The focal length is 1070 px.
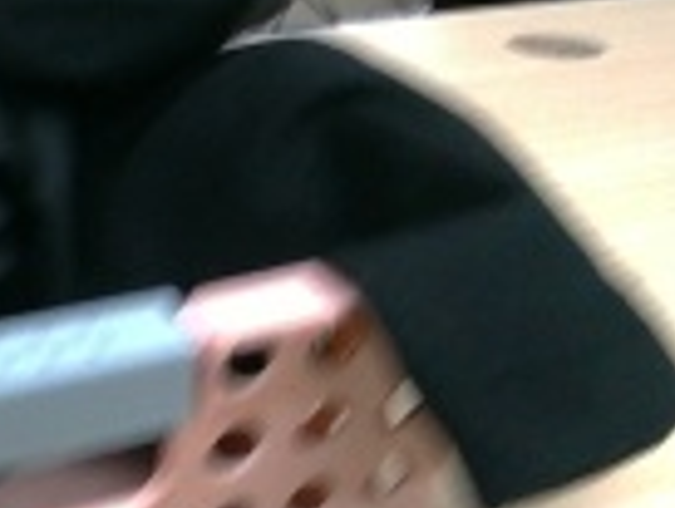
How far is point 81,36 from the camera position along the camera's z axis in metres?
0.21

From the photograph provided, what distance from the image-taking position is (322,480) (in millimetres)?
172

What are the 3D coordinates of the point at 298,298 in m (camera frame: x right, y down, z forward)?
(-0.006, 0.006, 0.149)

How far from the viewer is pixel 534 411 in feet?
0.52

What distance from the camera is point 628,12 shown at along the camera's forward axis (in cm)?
71.0

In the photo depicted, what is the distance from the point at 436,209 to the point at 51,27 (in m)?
0.09

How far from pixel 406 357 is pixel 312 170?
0.06 m

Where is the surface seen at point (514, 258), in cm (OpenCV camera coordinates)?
(2.5, 0.1, 16.6)

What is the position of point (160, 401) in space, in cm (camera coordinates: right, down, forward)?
(-2.2, 1.8, 12.9)

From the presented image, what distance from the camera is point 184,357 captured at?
0.13 metres

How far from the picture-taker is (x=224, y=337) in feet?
0.45

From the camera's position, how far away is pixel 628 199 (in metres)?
0.42

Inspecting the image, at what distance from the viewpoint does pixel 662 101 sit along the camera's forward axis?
53.8cm

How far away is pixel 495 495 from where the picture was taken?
15.3 centimetres
